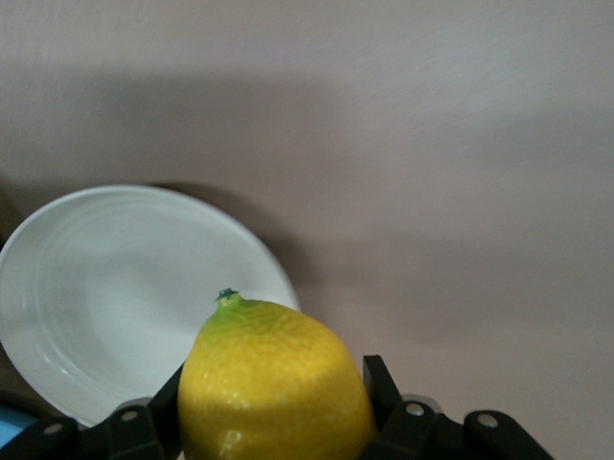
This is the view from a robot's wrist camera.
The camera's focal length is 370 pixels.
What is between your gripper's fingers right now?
A yellow lemon

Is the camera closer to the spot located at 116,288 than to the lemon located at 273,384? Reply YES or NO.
NO

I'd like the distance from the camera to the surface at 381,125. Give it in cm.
20.4 centimetres

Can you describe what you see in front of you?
A yellow lemon with a greenish stem end sits between black gripper fingers, with an empty white plate behind it on a plain pale surface and a bit of something blue at the lower left edge.

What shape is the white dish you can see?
Round

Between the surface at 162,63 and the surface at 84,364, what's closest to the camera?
the surface at 162,63

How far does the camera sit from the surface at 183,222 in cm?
21.4 centimetres

